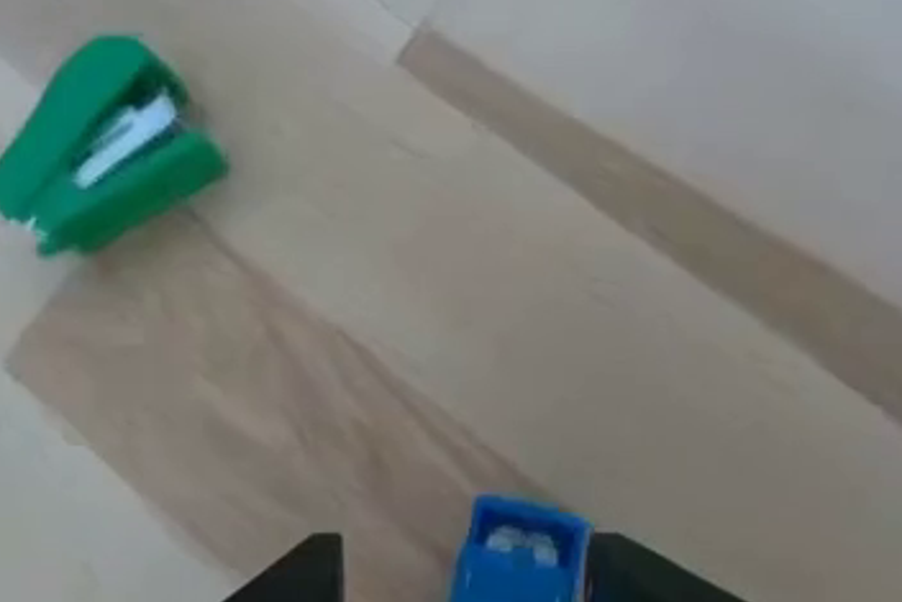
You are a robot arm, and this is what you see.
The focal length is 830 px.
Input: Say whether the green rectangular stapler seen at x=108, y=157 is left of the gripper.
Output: yes
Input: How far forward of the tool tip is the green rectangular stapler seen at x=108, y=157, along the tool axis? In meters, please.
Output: 0.056m
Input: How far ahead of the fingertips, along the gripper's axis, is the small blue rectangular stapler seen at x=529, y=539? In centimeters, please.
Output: 1.4cm
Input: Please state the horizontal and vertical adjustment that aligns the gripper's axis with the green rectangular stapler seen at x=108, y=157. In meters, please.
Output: 0.061m left, 0.050m up
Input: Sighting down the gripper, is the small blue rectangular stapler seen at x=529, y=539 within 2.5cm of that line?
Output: yes
